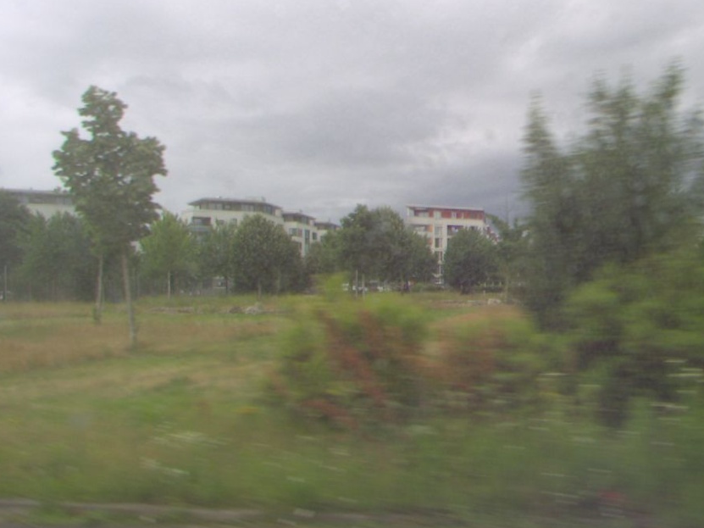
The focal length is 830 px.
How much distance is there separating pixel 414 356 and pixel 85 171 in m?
15.2

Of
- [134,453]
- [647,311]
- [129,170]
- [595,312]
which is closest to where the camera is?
[134,453]

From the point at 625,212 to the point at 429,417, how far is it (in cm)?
351

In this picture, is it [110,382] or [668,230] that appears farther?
[110,382]

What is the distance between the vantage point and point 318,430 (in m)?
7.87

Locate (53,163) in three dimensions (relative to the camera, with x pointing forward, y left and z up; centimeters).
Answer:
(2096, 675, 220)

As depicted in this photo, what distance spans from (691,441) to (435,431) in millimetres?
2052

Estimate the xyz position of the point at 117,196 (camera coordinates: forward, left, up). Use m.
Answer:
(19.66, 5.04, 1.41)

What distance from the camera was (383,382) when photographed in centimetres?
666

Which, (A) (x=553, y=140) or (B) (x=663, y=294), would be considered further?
(A) (x=553, y=140)

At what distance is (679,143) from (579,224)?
147 cm

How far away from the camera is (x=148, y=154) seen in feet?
67.7

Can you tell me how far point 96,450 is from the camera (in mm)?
7497

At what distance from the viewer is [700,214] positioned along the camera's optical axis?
9.25 meters

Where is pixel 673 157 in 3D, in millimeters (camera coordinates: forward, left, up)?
(9037, -3641, 1184)

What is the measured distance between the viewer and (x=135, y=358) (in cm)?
1632

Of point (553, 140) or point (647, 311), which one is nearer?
point (647, 311)

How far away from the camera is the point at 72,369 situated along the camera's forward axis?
48.8 ft

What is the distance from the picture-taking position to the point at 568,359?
747cm

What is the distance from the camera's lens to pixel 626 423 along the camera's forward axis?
7329mm

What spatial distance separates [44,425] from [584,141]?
6834mm

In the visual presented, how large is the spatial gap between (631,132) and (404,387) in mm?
4441

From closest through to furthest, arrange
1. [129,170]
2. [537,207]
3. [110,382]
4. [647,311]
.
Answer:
[647,311] → [537,207] → [110,382] → [129,170]
